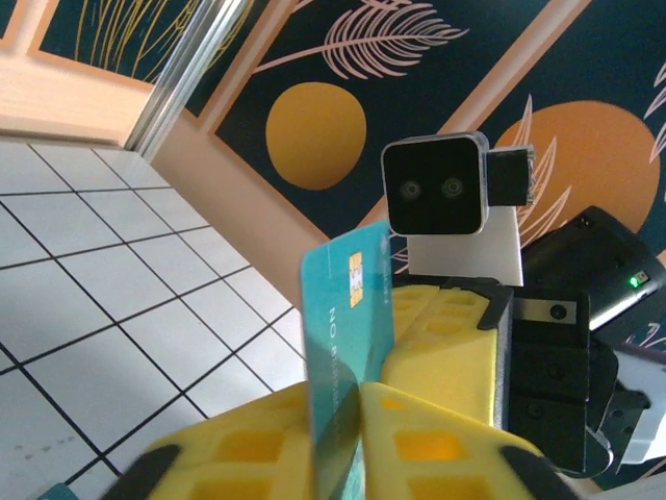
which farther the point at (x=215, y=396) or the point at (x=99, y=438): The point at (x=215, y=396)
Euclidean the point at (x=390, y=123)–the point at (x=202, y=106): 34.5 centimeters
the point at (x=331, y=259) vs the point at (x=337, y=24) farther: The point at (x=337, y=24)
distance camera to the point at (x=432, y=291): 15.5 centimeters
